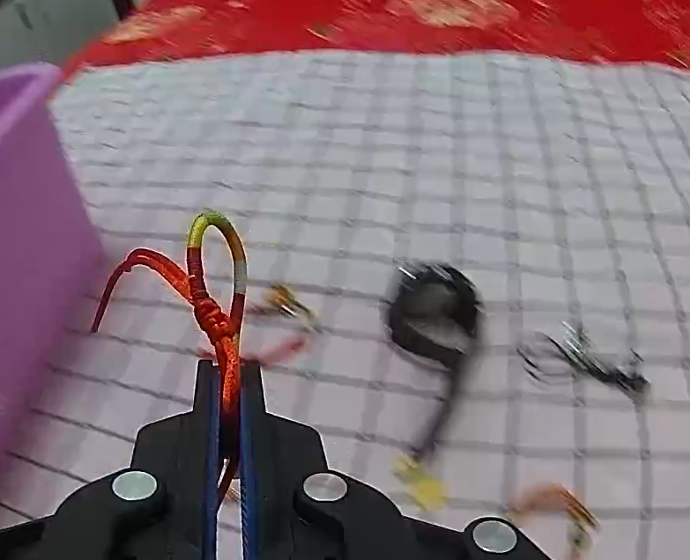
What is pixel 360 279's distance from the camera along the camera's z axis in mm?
424

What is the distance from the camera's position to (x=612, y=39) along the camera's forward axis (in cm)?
71.7

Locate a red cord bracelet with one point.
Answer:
(218, 290)

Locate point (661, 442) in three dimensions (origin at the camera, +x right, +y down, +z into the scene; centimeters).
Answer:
(21.5, 10.6, 30.4)

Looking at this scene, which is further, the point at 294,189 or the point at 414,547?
the point at 294,189

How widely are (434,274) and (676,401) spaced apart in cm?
20.2

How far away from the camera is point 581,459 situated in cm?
30.6

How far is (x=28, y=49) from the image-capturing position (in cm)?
171.3

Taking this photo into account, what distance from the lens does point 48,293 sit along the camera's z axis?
14.52 inches

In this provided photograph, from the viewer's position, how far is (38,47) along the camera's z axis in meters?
1.761

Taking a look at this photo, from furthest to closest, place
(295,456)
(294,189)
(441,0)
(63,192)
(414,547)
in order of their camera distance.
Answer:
(441,0), (294,189), (63,192), (295,456), (414,547)

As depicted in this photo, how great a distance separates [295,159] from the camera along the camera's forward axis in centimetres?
53.7

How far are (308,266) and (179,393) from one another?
146 millimetres

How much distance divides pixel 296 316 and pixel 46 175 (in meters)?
0.216

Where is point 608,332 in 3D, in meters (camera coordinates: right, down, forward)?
(0.198, 0.039, 0.367)

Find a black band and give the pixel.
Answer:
[434,316]

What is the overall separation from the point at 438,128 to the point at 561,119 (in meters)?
0.147

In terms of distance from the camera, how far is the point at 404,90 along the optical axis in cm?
62.4

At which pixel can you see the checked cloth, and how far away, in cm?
(486, 184), 49.3 cm
